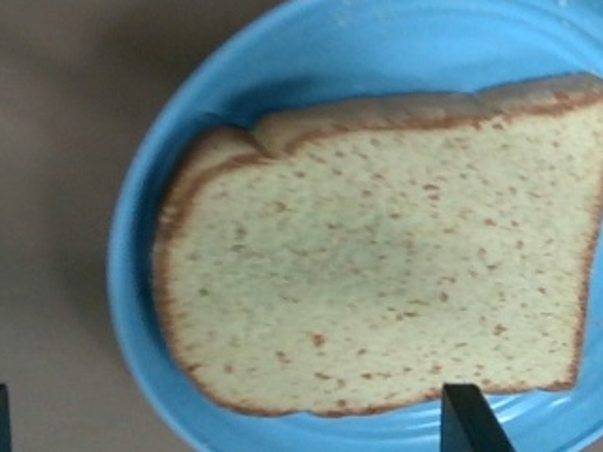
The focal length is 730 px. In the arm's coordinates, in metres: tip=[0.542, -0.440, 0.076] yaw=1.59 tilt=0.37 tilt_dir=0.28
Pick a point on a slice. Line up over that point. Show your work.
Slice: at (362, 255)
Spot straight below the gripper: (219, 256)
Error right in the picture ≈ 0.043 m
Error up in the picture ≈ -0.005 m
Picture right, in the arm's axes = (cos(yaw), sin(yaw)) = (cos(1.59), sin(1.59)) = (-0.019, 1.000)
Picture up, in the arm's axes = (-sin(yaw), cos(yaw)) = (-1.000, -0.019)
Move = error right × picture right + error up × picture up = 0.043 × (-0.019, 1.000) + (-0.005) × (-1.000, -0.019) = (0.004, 0.043) m
New position = tip + move = (0.542, -0.440) + (0.004, 0.043) = (0.546, -0.397) m
Length of the move = √(0.004² + 0.043²) = 0.043 m
Lined up already (within 0.02 m)? 0.043 ≥ 0.02, so no
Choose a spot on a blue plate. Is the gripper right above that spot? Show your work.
Blue plate: at (441, 21)
Spot straight below the gripper: (219, 256)
Error right in the picture ≈ 0.067 m
Error up in the picture ≈ 0.063 m
Picture right, in the arm's axes = (cos(yaw), sin(yaw)) = (cos(1.59), sin(1.59)) = (-0.019, 1.000)
Picture up, in the arm's axes = (-sin(yaw), cos(yaw)) = (-1.000, -0.019)
Move = error right × picture right + error up × picture up = 0.067 × (-0.019, 1.000) + 0.063 × (-1.000, -0.019) = (-0.064, 0.066) m
New position = tip + move = (0.542, -0.440) + (-0.064, 0.066) = (0.478, -0.374) m
Length of the move = √((-0.064)² + 0.066²) = 0.092 m
Lined up (within 0.02 m)? 0.092 ≥ 0.02, so no
